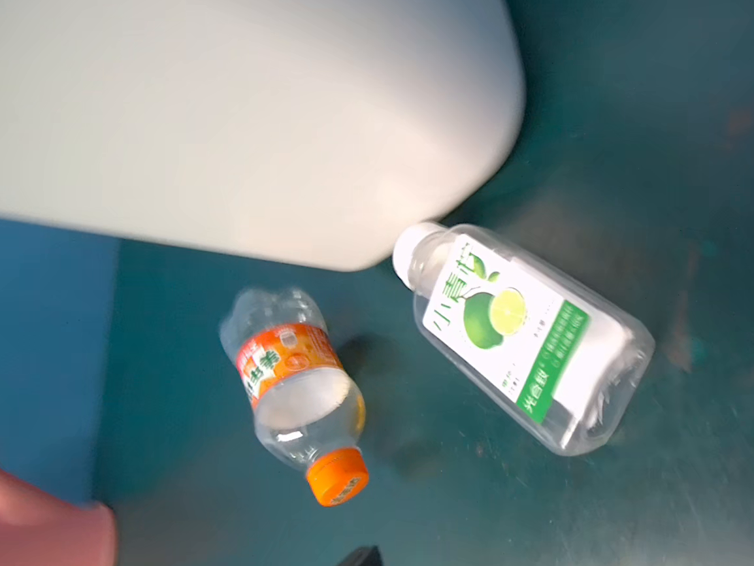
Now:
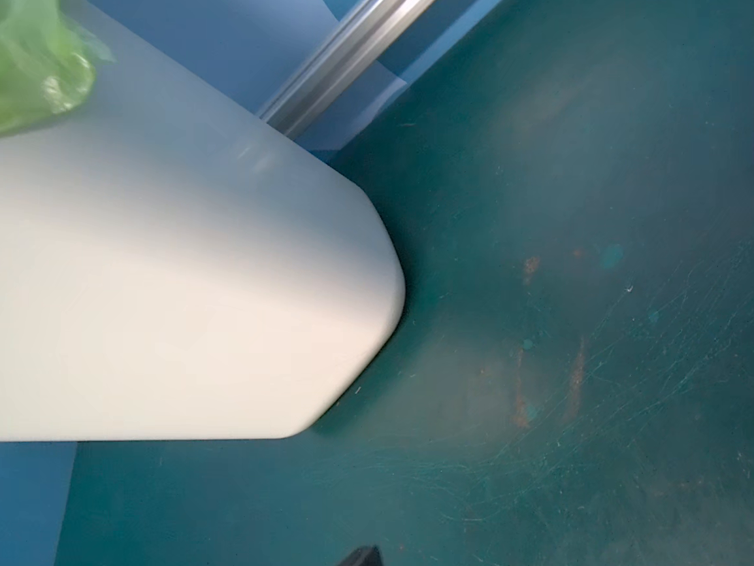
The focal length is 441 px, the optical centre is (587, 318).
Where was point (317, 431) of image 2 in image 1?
[386, 273]
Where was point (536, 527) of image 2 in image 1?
[676, 506]
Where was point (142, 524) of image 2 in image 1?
[191, 308]
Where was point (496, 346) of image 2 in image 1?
[656, 237]
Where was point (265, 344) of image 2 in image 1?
[332, 152]
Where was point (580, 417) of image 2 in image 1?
out of view
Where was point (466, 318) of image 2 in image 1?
[611, 179]
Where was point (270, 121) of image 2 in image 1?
out of view
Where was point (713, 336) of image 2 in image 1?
out of view
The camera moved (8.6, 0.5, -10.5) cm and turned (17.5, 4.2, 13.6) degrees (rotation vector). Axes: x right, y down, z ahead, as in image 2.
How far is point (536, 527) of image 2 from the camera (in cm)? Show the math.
Match in image 1: (676, 506)
Lens distortion: small, but non-square pixels can throw off triangulation
Depth ≈ 28.1 cm
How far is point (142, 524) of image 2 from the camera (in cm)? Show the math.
Match in image 1: (191, 308)
Lens distortion: small, but non-square pixels can throw off triangulation
Depth ≈ 51.4 cm
